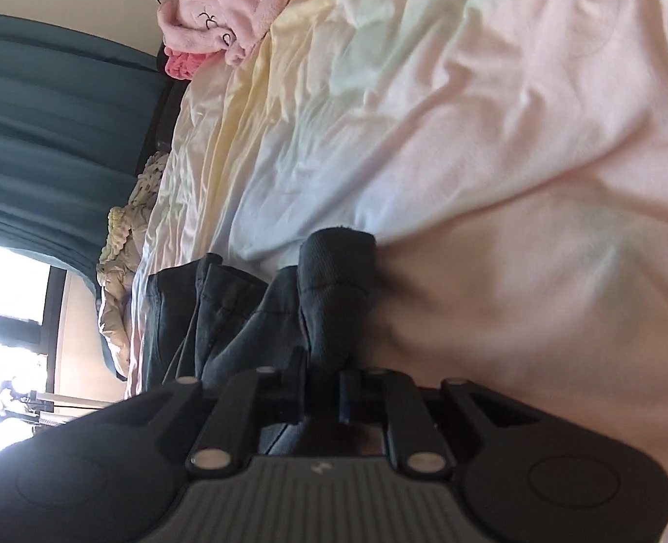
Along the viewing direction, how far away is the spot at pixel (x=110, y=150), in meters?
1.450 meters.
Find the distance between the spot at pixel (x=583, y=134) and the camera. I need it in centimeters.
9.4 centimeters.
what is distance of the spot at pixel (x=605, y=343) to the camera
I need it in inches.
3.2 inches.
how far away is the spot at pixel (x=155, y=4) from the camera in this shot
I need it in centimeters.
113.1 centimeters.
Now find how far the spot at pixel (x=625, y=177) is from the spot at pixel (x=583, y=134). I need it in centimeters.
2.1 centimeters.
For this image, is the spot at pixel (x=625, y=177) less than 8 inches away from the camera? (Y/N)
Y.
